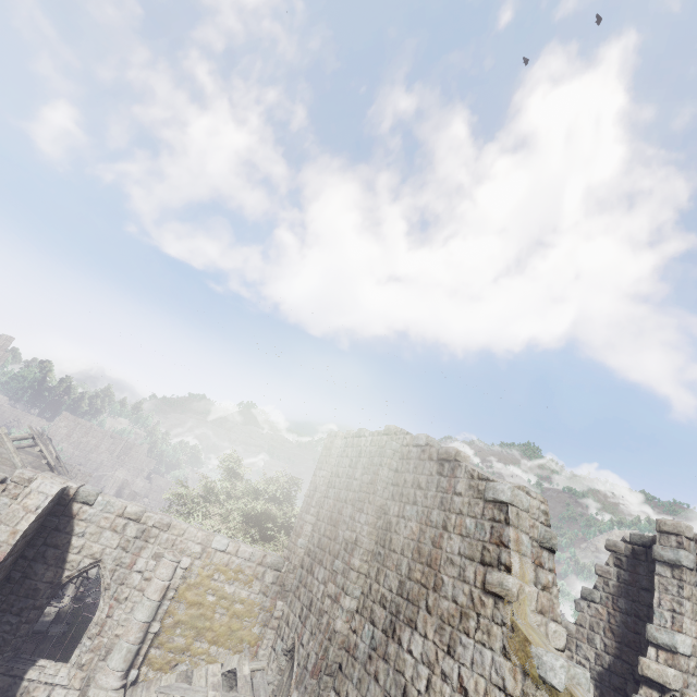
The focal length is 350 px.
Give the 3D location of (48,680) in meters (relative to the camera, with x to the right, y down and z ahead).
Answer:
(-9.35, 10.33, 10.86)

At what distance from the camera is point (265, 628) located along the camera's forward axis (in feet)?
45.8

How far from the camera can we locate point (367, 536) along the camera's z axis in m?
11.4

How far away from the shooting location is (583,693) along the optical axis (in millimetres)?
5750

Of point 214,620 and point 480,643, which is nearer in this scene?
point 480,643

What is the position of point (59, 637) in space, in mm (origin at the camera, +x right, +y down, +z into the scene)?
(-15077, 15077, 18172)

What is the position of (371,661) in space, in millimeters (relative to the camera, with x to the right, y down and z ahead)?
(618, 8261, 9195)

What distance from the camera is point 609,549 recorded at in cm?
1388

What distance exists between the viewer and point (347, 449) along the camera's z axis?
1633 centimetres

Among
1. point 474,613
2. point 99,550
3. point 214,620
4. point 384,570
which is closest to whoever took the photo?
point 474,613

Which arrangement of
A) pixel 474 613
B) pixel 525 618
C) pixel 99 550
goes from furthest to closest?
pixel 99 550 → pixel 474 613 → pixel 525 618

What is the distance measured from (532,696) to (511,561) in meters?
2.06

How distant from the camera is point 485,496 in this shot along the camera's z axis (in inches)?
346

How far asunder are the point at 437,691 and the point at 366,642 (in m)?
2.78

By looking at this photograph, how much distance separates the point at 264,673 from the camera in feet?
41.4

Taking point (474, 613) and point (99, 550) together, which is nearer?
point (474, 613)

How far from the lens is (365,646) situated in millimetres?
9625

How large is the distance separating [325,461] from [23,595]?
11173 mm

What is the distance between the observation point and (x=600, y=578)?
45.0 ft

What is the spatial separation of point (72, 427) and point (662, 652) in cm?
9207

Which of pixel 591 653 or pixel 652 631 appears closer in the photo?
pixel 652 631

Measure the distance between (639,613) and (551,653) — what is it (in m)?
10.0

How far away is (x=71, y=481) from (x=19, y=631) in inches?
171
